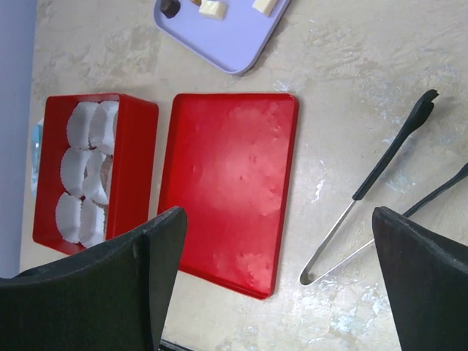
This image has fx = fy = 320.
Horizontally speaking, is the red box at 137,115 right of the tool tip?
No

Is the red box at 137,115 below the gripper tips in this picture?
No.

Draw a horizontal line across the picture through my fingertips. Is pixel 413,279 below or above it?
Pixel 413,279 appears below the fingertips in the picture.

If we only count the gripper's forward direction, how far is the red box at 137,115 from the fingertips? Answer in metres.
The red box at 137,115: 0.275 metres.

